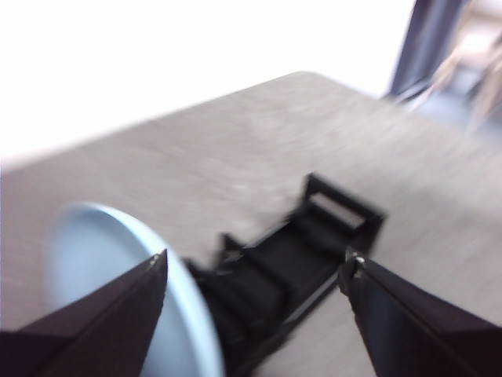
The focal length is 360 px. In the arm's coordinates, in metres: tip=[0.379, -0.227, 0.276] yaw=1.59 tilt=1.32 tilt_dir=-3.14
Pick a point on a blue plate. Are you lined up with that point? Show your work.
Blue plate: pixel (88, 263)
Spot straight below the gripper: below the image
Error right in the image ≈ -0.136 m
Error up in the image ≈ 0.121 m
Image right, in the arm's axes = (cos(yaw), sin(yaw)) = (cos(1.59), sin(1.59)) = (-0.019, 1.000)
Image up, in the arm's axes = (-sin(yaw), cos(yaw)) = (-1.000, -0.019)
Move = error right × image right + error up × image up = -0.136 × (-0.019, 1.000) + 0.121 × (-1.000, -0.019) = (-0.118, -0.138) m
New position = tip + move = (0.379, -0.227) + (-0.118, -0.138) = (0.261, -0.365) m
Distance to move = √((-0.118)² + (-0.138)²) = 0.182 m
Lined up (within 0.02 m)? 0.182 ≥ 0.02, so no
